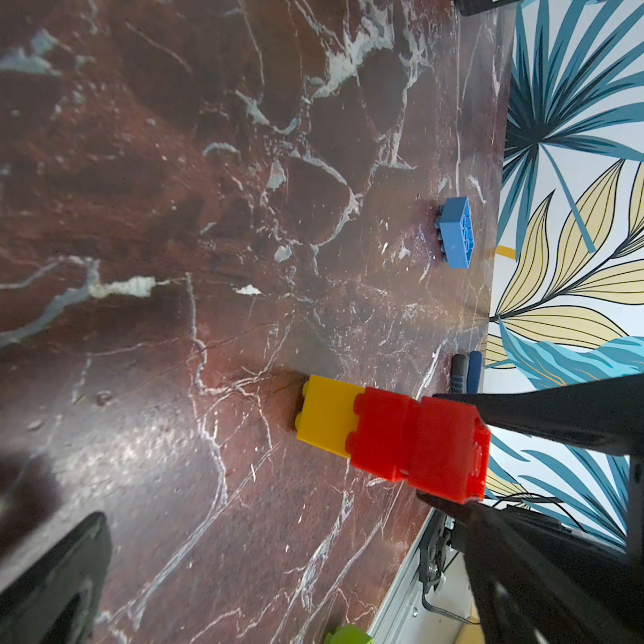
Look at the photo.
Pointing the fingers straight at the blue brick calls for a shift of 160 mm to the right and 4 mm up.
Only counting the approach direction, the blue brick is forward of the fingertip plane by 282 mm.
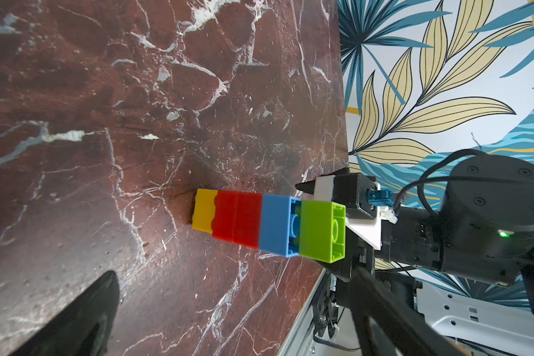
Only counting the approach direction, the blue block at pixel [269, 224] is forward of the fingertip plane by 44 mm.
